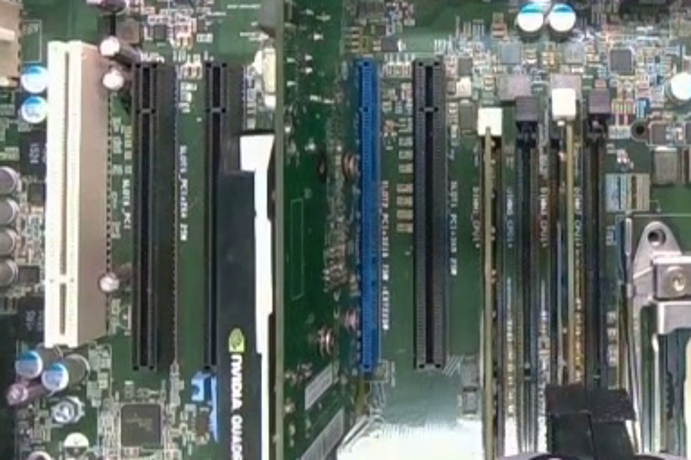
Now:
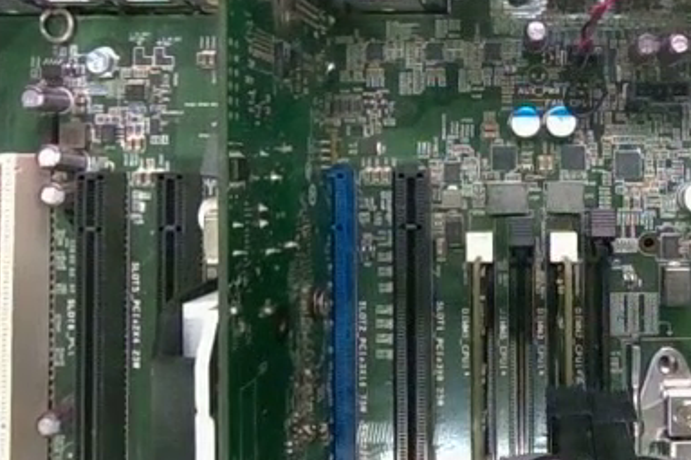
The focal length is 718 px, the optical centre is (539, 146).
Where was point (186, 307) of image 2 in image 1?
[243, 138]
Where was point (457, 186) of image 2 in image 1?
[469, 79]
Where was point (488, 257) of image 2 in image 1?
[497, 130]
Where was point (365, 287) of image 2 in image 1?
[387, 168]
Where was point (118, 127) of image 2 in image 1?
[168, 26]
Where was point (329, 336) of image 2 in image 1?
[357, 202]
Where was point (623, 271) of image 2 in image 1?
[617, 155]
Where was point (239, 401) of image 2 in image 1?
[290, 212]
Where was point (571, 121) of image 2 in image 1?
[570, 17]
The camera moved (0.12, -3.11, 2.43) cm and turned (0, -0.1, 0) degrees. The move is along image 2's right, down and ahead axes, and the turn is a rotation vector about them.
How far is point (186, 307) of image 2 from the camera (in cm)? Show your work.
Match in image 1: (243, 138)
Lens distortion: small
Corrected for the turn = (243, 138) rotated by (0, 0.1, 0) degrees = (244, 138)
Parallax in y = 138 - 307 = -169 px
Pixels from centre = 138 - 146 = -8 px
Depth = (focal length * move down - pixels from centre * move ahead) / parallax = (718 * (-3.11) - (-8) * 2.43) / (-169) = (-2232.98 - (-19.44)) / (-169) = -2213.54 / (-169) = 13.1 cm
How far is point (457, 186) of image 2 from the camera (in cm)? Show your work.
Match in image 1: (469, 79)
Lens distortion: small
Corrected for the turn = (469, 79) rotated by (0, 0.1, 0) degrees = (470, 79)
Parallax in y = 79 - 186 = -107 px
Pixels from centre = 79 - 146 = -67 px
Depth = (focal length * move down - pixels from centre * move ahead) / parallax = (718 * (-3.11) - (-67) * 2.43) / (-107) = (-2232.98 - (-162.81)) / (-107) = -2070.17 / (-107) = 19.3 cm
